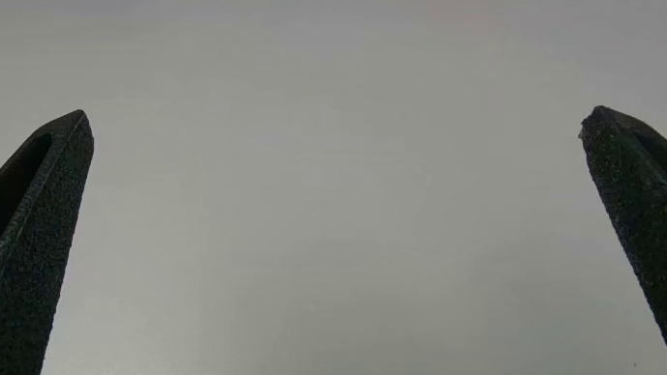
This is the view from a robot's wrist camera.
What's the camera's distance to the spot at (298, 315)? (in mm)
246 mm
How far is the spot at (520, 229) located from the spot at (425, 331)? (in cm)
7 cm
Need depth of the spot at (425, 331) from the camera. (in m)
0.24 m
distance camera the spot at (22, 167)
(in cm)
10 cm
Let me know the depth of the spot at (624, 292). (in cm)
26 cm
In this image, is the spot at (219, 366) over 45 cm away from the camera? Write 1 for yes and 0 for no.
0
